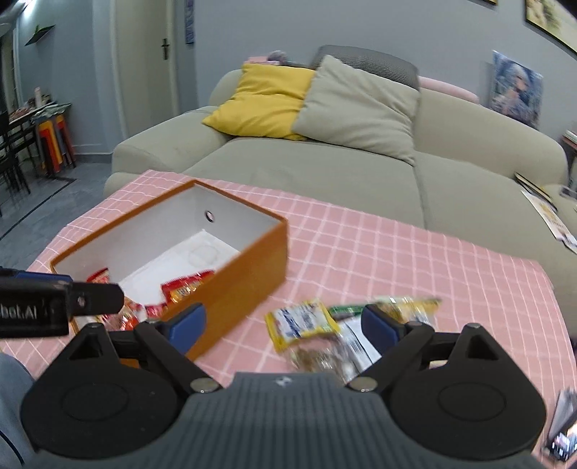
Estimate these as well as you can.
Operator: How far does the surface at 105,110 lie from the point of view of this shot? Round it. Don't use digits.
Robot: one hundred seventy centimetres
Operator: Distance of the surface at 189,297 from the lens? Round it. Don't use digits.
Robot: twenty-six centimetres
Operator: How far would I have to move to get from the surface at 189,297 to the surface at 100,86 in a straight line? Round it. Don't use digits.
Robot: two hundred thirty-four centimetres
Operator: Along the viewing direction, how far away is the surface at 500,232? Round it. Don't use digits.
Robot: fifty-five centimetres
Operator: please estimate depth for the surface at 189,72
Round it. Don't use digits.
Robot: two hundred thirty centimetres
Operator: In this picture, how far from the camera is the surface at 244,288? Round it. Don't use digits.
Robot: thirty-four centimetres
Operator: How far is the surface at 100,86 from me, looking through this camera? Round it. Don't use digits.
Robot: one hundred fifty-five centimetres
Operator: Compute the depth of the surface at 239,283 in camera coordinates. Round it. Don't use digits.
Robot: thirty-three centimetres
